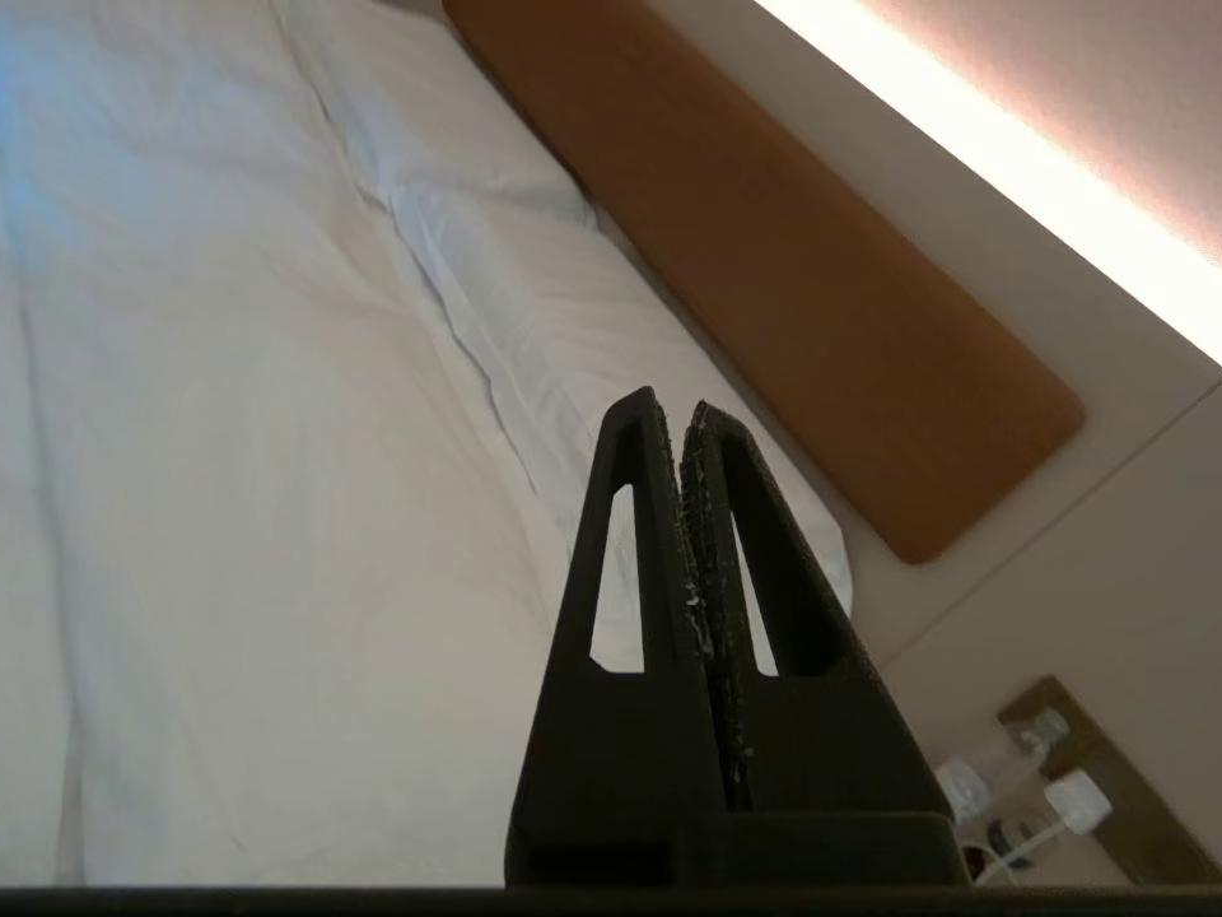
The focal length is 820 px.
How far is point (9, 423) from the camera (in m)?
0.664
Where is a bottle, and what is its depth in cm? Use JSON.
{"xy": [987, 772], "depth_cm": 103.4}
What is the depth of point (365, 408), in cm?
89.1
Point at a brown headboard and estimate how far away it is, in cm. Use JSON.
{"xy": [924, 409], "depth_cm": 110.0}
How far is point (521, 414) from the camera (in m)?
1.080
